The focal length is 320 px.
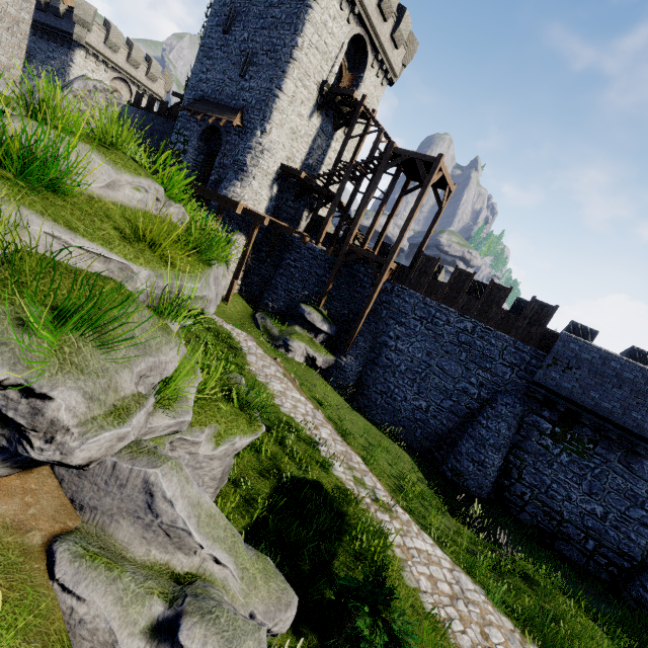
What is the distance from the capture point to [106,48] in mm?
32812

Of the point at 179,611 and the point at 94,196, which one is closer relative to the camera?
the point at 179,611

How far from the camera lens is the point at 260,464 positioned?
808 centimetres

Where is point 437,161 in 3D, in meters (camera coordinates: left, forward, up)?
(-5.97, 16.97, 8.51)

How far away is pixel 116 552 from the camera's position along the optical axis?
2.88 m

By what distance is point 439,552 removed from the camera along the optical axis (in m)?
8.17

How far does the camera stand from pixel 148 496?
2.92m

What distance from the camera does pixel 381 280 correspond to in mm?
18391

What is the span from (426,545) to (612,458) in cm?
1159

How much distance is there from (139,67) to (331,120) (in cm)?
2802

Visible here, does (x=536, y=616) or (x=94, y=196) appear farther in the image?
(x=536, y=616)

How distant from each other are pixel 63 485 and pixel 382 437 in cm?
1523

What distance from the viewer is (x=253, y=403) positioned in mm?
5883

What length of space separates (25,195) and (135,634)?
168 inches

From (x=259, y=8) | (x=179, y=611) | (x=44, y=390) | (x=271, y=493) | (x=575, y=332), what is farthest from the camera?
(x=259, y=8)

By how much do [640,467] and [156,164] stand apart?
20216 mm

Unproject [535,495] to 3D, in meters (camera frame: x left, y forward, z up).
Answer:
(-10.07, 15.46, -8.19)

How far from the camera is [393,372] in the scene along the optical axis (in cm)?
1916

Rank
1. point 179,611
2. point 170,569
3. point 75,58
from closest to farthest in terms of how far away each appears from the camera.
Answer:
point 179,611, point 170,569, point 75,58

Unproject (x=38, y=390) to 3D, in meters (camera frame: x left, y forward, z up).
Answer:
(1.94, 2.20, -0.45)

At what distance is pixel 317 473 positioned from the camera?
8688mm

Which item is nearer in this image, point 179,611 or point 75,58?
point 179,611

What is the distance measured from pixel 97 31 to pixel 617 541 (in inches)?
2135
